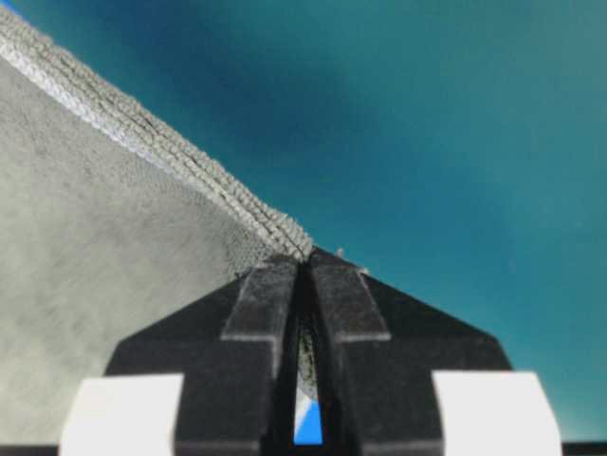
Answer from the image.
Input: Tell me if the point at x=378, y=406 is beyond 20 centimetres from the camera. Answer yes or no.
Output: no
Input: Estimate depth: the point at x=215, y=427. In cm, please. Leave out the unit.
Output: 7.6
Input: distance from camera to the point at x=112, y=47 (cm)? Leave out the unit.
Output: 50.7
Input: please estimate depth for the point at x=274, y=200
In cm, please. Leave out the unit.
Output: 50.5
